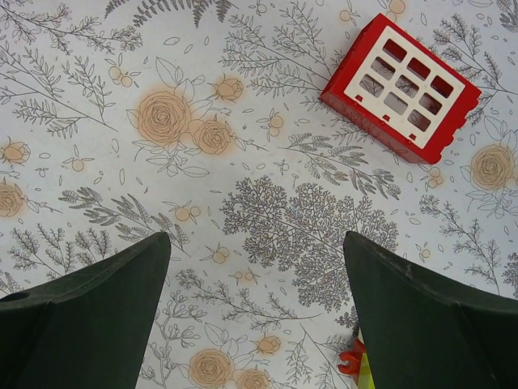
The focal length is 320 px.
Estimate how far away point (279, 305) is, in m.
0.278
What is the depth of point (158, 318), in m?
0.272
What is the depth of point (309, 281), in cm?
27.7
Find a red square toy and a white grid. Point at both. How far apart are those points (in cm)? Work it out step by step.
Red square toy: pixel (391, 85), depth ≈ 22.3 cm
White grid: pixel (373, 103), depth ≈ 22.5 cm
Offset in the image plane ≈ 1.7 cm
Depth offset = 22.5 − 22.3 = 0.2 cm
Straight-line distance = √(offset in the image plane² + depth offset²) = √(1.7² + 0.2²) = 1.7 cm
